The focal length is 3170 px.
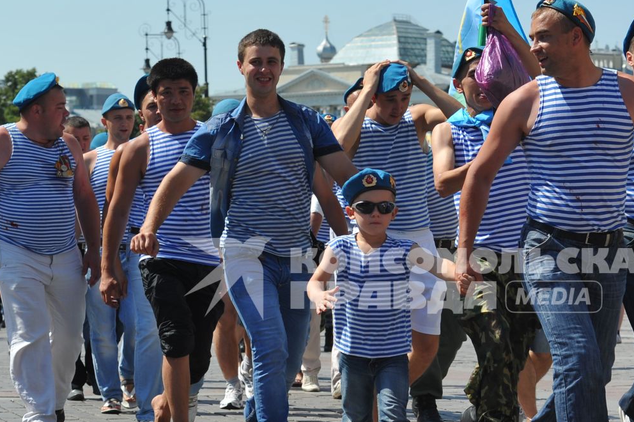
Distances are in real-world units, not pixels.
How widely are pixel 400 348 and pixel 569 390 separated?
1.39m

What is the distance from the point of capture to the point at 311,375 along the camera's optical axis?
74.8 feet

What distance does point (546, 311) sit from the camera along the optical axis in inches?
452

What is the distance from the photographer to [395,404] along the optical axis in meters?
12.5

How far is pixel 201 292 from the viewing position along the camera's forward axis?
48.9 ft

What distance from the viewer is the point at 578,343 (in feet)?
37.5

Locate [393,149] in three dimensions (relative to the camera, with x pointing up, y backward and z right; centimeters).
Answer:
(30, -1564, 38)

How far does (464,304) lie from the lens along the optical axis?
13874 mm

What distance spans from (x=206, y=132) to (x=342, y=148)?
783mm

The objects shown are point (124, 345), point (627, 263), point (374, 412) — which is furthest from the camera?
point (124, 345)

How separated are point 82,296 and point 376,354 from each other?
207 inches

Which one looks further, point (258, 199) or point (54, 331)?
point (54, 331)

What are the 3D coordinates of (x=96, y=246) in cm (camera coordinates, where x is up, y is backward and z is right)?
(-20, -1754, -121)

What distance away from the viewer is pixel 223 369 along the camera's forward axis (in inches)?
702

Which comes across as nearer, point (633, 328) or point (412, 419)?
point (633, 328)

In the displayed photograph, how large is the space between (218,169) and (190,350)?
1.33 m

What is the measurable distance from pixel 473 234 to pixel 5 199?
5.81 meters

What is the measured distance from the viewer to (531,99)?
11611mm

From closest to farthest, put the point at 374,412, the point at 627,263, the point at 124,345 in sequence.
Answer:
the point at 627,263, the point at 374,412, the point at 124,345

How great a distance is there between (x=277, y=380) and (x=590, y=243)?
8.03 ft

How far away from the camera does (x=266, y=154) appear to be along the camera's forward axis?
542 inches

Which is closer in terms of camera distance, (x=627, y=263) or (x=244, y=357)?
(x=627, y=263)

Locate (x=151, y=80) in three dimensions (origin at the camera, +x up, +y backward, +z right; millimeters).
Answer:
(669, -16320, -846)
